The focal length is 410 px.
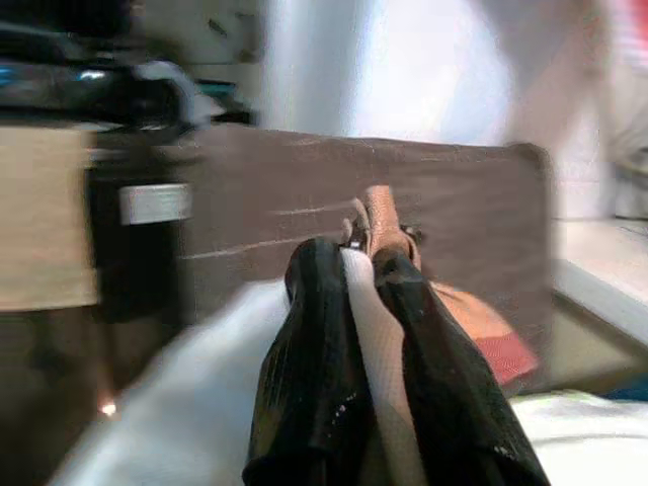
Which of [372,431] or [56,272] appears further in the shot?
[56,272]

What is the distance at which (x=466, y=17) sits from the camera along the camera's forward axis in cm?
35.3

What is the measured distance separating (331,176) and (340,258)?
0.229 meters

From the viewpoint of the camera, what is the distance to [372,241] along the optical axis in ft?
0.325

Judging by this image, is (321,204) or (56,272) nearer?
(321,204)

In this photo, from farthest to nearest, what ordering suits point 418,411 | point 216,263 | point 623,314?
point 623,314
point 216,263
point 418,411

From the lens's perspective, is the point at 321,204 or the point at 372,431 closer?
the point at 372,431

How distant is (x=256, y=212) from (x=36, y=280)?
0.334 meters

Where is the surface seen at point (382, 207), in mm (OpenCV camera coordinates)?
(15, -8, 109)

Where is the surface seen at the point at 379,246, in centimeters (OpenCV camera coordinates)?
(1.3, 0.2, 9.8)

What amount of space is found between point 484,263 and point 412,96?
16.2cm

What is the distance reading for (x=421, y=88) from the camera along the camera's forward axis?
361 mm

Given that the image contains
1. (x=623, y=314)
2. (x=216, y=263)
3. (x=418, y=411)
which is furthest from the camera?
(x=623, y=314)

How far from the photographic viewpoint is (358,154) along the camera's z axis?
0.316m

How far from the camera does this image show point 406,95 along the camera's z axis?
358 millimetres

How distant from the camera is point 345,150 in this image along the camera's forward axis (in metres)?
0.311

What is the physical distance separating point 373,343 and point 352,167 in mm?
260

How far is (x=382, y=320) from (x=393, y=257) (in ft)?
0.084

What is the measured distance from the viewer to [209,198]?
27.7 centimetres

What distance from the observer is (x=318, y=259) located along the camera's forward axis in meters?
0.082

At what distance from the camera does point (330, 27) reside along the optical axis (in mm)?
351

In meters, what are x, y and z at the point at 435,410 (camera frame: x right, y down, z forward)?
(0.015, 0.024, 0.056)
